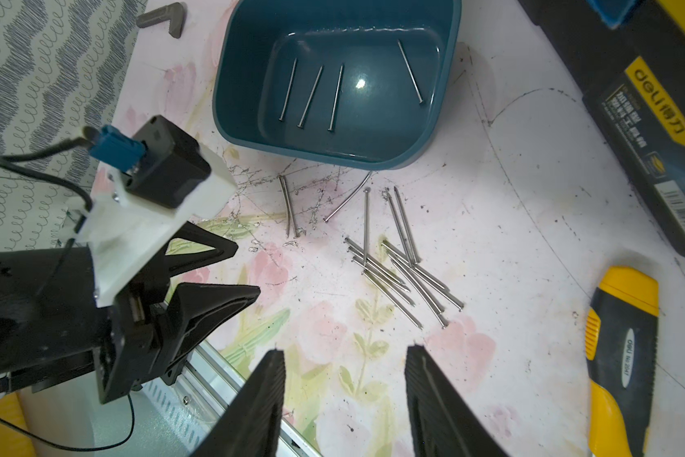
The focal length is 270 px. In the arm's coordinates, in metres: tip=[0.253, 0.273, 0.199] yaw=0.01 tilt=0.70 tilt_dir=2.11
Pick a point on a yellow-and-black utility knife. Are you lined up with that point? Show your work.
Yellow-and-black utility knife: at (622, 321)
Where the gripper would land if it went straight down: (418, 288)
Offset right in the picture ≈ 0.140 m
Offset up in the picture ≈ -0.009 m
Picture right, in the arm's axes = (cos(yaw), sin(yaw)) = (cos(0.01), sin(0.01)) = (1.000, 0.010)
Picture up, in the arm's axes = (-sin(yaw), cos(yaw)) = (-0.010, 1.000)
Move = offset right × picture right + offset up × picture up = 0.140 × (1.000, 0.010) + (-0.009) × (-0.010, 1.000) = (0.140, -0.008) m
Goal = tip + move = (0.253, 0.273) + (0.140, -0.008) = (0.393, 0.265) m
Length of the move = √(0.140² + (-0.008)²) = 0.140 m
Lined up (within 0.02 m)? 0.140 ≥ 0.02, so no
